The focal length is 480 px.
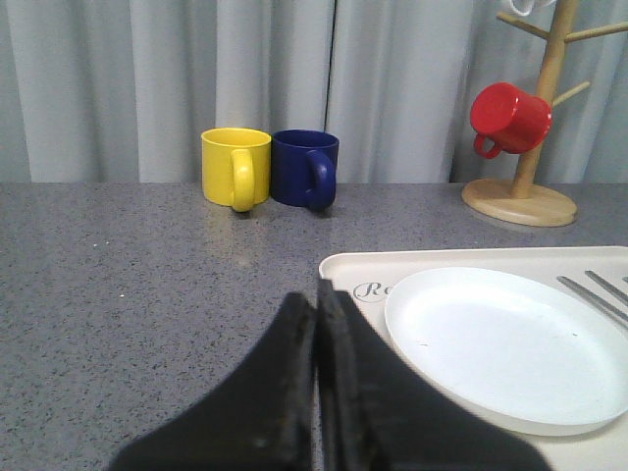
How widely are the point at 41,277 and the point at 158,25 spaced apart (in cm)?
33.2

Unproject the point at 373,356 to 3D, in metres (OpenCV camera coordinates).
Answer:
(0.010, 0.025, 0.085)

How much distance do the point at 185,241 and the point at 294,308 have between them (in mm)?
429

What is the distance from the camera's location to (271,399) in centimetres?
7.1

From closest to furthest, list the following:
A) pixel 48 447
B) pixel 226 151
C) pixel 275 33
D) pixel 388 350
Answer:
1. pixel 388 350
2. pixel 48 447
3. pixel 226 151
4. pixel 275 33

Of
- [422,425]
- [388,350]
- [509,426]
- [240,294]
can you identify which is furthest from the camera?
[240,294]

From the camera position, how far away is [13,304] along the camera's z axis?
0.40 metres

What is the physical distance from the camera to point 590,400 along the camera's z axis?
337 mm

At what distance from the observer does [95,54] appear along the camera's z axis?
62.2 cm

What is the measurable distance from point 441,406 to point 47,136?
678 millimetres

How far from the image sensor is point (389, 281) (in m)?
0.47

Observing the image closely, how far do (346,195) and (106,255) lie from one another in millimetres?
325

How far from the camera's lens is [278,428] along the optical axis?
0.06m

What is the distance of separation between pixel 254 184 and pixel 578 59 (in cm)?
51.1

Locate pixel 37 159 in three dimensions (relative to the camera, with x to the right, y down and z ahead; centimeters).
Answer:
(-36.4, -7.1, 63.6)

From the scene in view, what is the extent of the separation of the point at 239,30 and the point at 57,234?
1.058ft

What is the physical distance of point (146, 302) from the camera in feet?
1.35

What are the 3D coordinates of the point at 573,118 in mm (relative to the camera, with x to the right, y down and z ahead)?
(395, -146, 741)

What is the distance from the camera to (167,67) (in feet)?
2.03

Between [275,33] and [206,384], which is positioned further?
[275,33]

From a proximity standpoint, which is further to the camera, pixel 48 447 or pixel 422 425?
pixel 48 447

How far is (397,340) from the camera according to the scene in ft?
1.23

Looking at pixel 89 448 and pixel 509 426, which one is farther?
pixel 509 426
